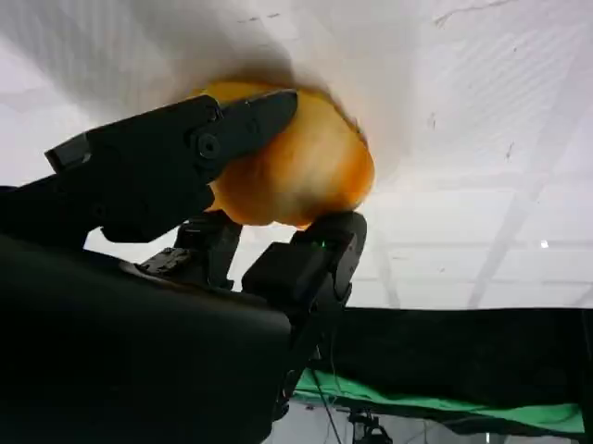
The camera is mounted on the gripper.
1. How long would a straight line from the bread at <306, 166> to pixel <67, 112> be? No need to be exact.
127 millimeters
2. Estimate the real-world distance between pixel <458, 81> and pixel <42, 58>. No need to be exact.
164 millimeters
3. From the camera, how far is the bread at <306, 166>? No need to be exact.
134 millimeters
